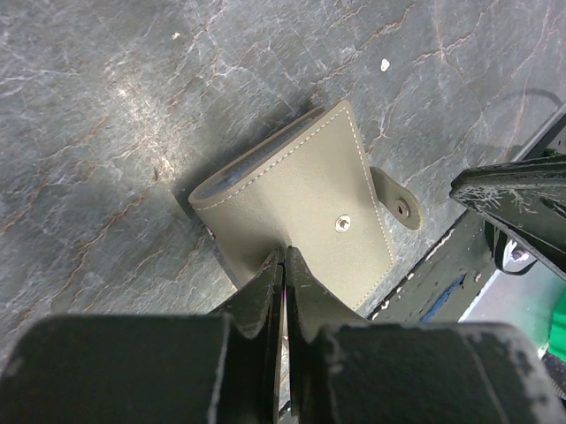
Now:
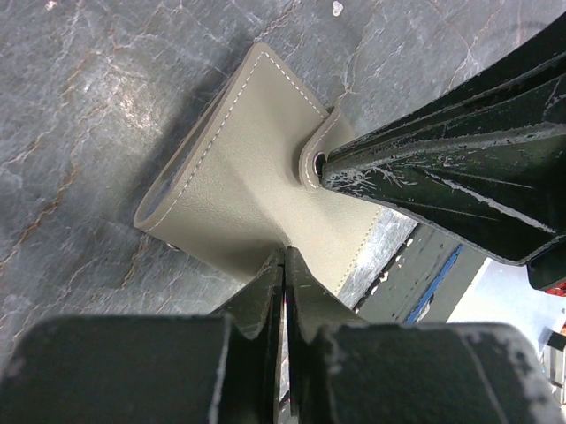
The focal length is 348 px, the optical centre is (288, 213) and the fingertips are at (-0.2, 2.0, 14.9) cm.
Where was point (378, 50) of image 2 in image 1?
[410, 104]
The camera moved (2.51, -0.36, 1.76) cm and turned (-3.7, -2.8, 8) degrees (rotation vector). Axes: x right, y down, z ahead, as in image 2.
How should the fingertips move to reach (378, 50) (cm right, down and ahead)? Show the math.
In image 1: (410, 104)
Lens distortion: small
Without the rotation = (410, 104) rotated by (3.7, 2.8, -8) degrees = (414, 59)
Parallax in x = 414 - 378 = 36 px
Pixels from centre = 414 - 288 = 126 px
Depth = (focal length * move right - pixels from centre * move ahead) / parallax = (348 * 2.51 - 126 * 1.76) / 36 = (873.48 - 221.76) / 36 = 651.72 / 36 = 18.1 cm
Right of the camera = (x - centre x) * depth / focal length = (378 - 288) * 18.1 / 348 = 4.7 cm
Down from the camera = (y - centre y) * depth / focal length = (50 - 213) * 18.1 / 348 = -8.5 cm
Offset = (right, down, depth) - fingertips = (4.7, -8.5, 18.1) - (-0.2, 2.0, 14.9) = (4.9, -10.5, 3.2) cm
Is that point where the fingertips would close? no
